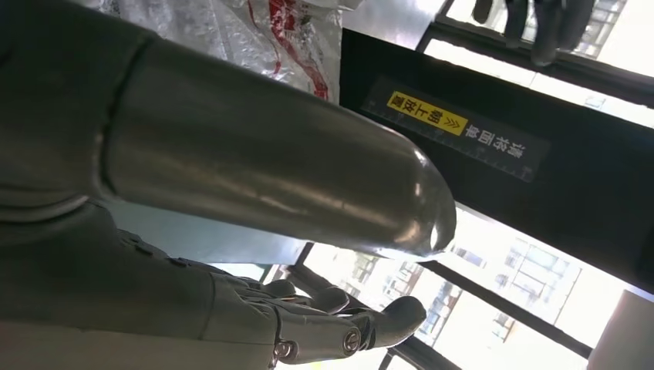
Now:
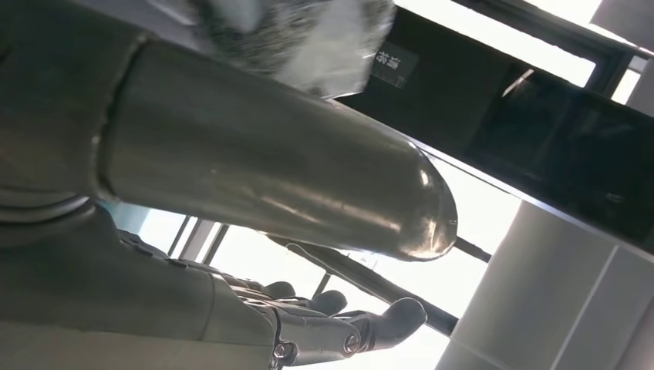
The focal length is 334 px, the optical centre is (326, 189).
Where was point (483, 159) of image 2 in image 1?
out of view
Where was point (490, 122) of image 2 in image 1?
out of view
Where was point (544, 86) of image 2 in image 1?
out of view
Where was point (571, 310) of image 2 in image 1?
out of view
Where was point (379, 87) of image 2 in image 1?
[499, 180]
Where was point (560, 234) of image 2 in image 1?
out of view
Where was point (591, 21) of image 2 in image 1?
out of view
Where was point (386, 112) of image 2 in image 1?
[510, 210]
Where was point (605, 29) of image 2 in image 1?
out of view
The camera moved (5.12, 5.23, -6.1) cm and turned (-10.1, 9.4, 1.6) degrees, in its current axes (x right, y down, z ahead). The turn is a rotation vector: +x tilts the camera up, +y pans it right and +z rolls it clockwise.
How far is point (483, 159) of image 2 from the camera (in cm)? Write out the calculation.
Same point in image 1: out of view, so can't triangulate
Depth by eye ≈ 39.8 cm
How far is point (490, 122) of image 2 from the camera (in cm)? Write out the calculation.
Same point in image 1: out of view, so can't triangulate
Depth by eye ≈ 39.6 cm
